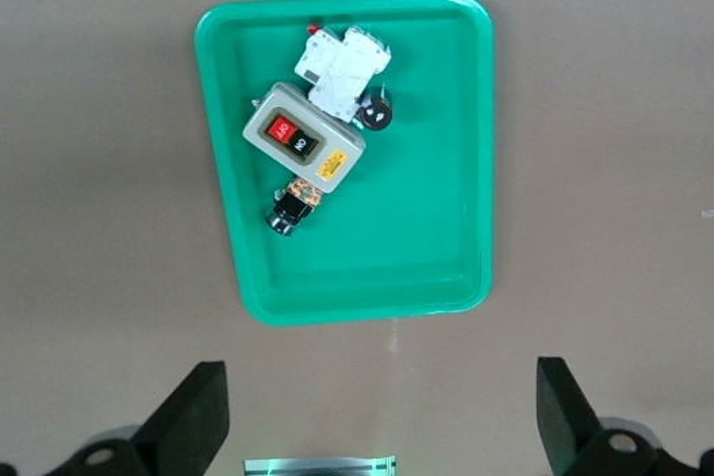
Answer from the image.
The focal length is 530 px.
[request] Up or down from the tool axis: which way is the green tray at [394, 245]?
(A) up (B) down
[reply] B
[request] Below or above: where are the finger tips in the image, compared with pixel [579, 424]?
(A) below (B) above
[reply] B
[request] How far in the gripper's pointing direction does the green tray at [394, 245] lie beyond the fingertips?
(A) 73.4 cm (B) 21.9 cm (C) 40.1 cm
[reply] C
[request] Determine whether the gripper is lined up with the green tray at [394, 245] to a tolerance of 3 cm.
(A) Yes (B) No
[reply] B
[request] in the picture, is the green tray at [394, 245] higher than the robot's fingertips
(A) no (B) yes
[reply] B
